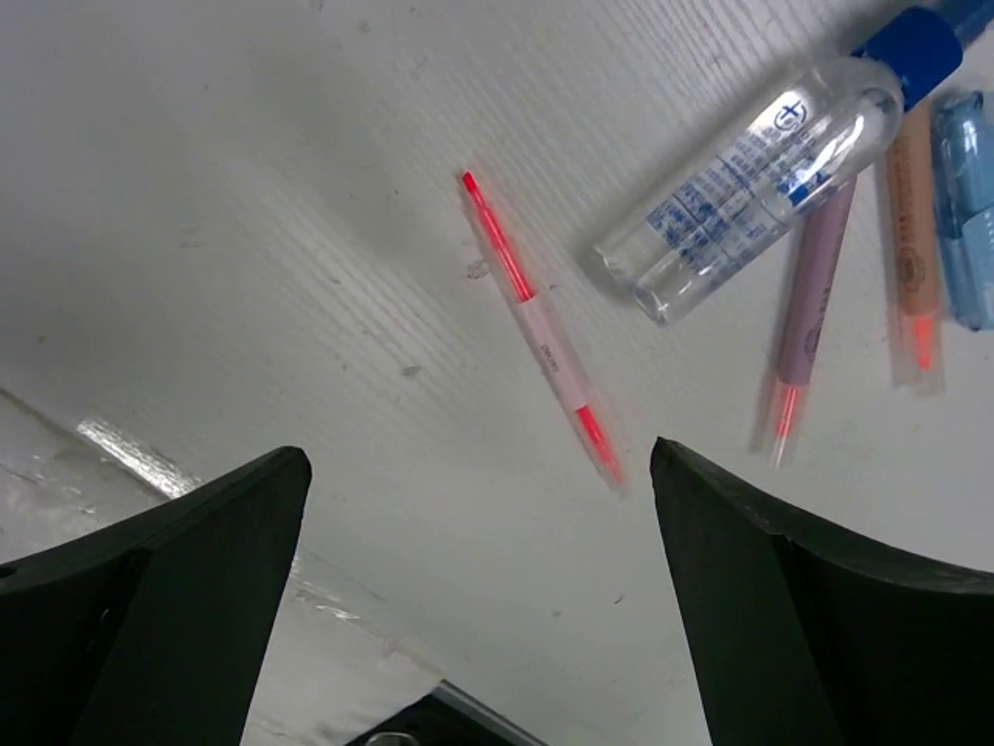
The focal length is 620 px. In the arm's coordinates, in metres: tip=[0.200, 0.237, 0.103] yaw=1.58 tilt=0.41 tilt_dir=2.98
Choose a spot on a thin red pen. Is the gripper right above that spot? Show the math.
Thin red pen: pixel (539, 330)
Going straight down, the gripper lands at: (469, 331)
Error right in the image ≈ 0.025 m
Error up in the image ≈ -0.001 m
Image right, in the arm's axes = (cos(yaw), sin(yaw)) = (cos(1.58), sin(1.58)) = (-0.009, 1.000)
Image up, in the arm's axes = (-sin(yaw), cos(yaw)) = (-1.000, -0.009)
Move = error right × image right + error up × image up = 0.025 × (-0.009, 1.000) + (-0.001) × (-1.000, -0.009) = (0.001, 0.025) m
Goal = tip + move = (0.200, 0.237) + (0.001, 0.025) = (0.201, 0.262) m
Length of the move = √(0.001² + 0.025²) = 0.025 m
Lined up (within 0.02 m)? 0.025 ≥ 0.02, so no
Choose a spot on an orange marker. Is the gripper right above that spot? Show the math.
Orange marker: pixel (912, 249)
Going straight down, the gripper lands at: (469, 331)
Error right in the image ≈ 0.150 m
Error up in the image ≈ 0.028 m
Image right, in the arm's axes = (cos(yaw), sin(yaw)) = (cos(1.58), sin(1.58)) = (-0.009, 1.000)
Image up, in the arm's axes = (-sin(yaw), cos(yaw)) = (-1.000, -0.009)
Move = error right × image right + error up × image up = 0.150 × (-0.009, 1.000) + 0.028 × (-1.000, -0.009) = (-0.029, 0.150) m
Goal = tip + move = (0.200, 0.237) + (-0.029, 0.150) = (0.171, 0.387) m
Length of the move = √((-0.029)² + 0.150²) = 0.153 m
Lined up (within 0.02 m)? 0.153 ≥ 0.02, so no
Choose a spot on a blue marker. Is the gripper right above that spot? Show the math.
Blue marker: pixel (966, 202)
Going straight down, the gripper lands at: (469, 331)
Error right in the image ≈ 0.161 m
Error up in the image ≈ 0.044 m
Image right, in the arm's axes = (cos(yaw), sin(yaw)) = (cos(1.58), sin(1.58)) = (-0.009, 1.000)
Image up, in the arm's axes = (-sin(yaw), cos(yaw)) = (-1.000, -0.009)
Move = error right × image right + error up × image up = 0.161 × (-0.009, 1.000) + 0.044 × (-1.000, -0.009) = (-0.045, 0.161) m
Goal = tip + move = (0.200, 0.237) + (-0.045, 0.161) = (0.155, 0.398) m
Length of the move = √((-0.045)² + 0.161²) = 0.167 m
Lined up (within 0.02 m)? 0.167 ≥ 0.02, so no
